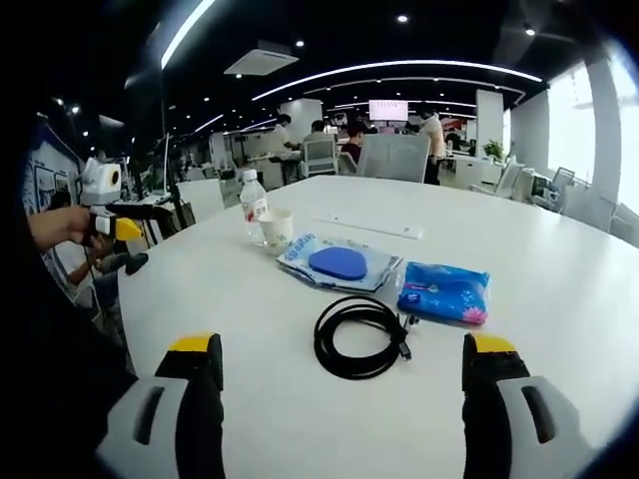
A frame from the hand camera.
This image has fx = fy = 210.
(1) The spot at (373, 188) or the spot at (196, 199), which one's closer?
Solution: The spot at (373, 188) is nearer the lens.
(2) How far is the spot at (373, 188) located from the spot at (196, 199)?
Solution: Around 1.883 m.
(3) the spot at (486, 111) further than 2 m from cam
(yes/no)
Solution: Yes
(4) Is the camera closer to the spot at (256, 190) than to the spot at (368, 276)? (yes/no)
Solution: No
(5) What's the distance to the spot at (323, 409) from the camera position?
Solution: Maybe 0.167 m.
(6) Camera distance of the spot at (474, 218)?
Solution: I'd estimate 0.570 m.
(7) Find the real distance, not the image one, between the spot at (323, 409) and the spot at (474, 218).
Solution: It comes to 0.656 m.
